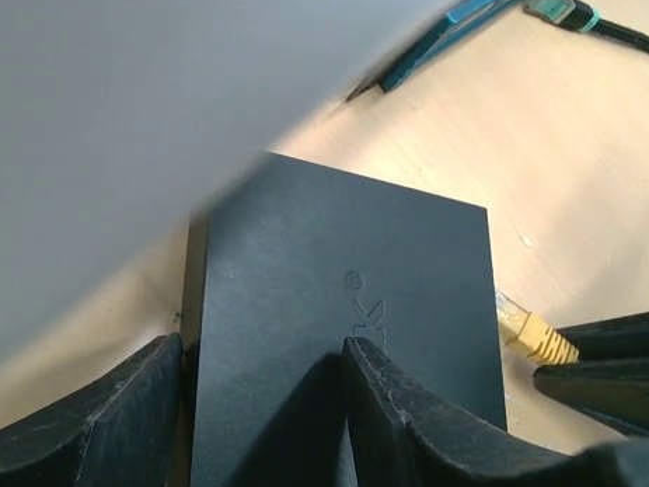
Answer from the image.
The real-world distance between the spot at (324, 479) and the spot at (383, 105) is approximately 14.6 cm.
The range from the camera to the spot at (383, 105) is 22.3 cm.
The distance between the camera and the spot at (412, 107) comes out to 23.1 cm.
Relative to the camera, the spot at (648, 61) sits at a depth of 33.2 cm.
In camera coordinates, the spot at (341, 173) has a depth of 17.0 cm.
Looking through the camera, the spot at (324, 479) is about 13.3 cm away.
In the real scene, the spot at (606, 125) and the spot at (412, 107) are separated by 12.3 cm, point to point.
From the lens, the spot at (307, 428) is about 13.5 cm away.
